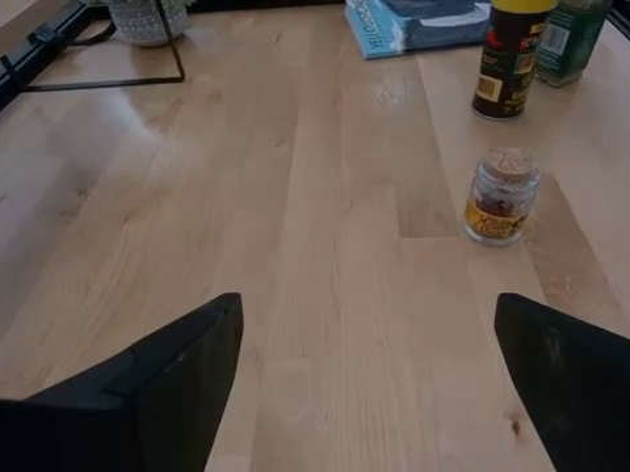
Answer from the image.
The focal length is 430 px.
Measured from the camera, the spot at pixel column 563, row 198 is 12.1 inches away.
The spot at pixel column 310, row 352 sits 9.6 inches from the camera.
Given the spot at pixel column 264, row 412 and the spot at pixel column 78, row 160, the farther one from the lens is the spot at pixel column 78, row 160.
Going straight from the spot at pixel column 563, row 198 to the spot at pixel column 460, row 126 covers 4.6 inches.
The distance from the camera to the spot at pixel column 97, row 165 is 15.4 inches.
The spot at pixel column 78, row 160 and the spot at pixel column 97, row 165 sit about 1.0 inches from each other.
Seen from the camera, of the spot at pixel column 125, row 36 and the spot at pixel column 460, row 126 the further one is the spot at pixel column 125, row 36.
